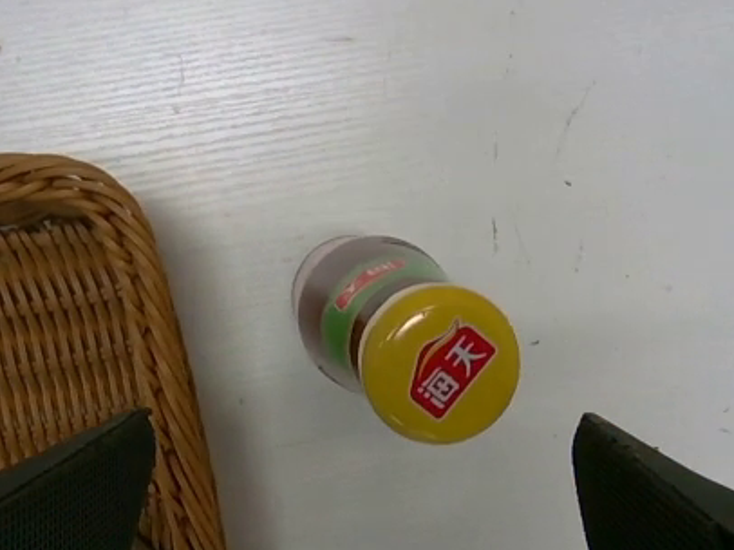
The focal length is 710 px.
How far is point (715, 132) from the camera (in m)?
0.34
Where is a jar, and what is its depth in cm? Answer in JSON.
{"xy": [400, 335], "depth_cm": 14.0}
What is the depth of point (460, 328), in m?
0.14
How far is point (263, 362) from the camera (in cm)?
32.6
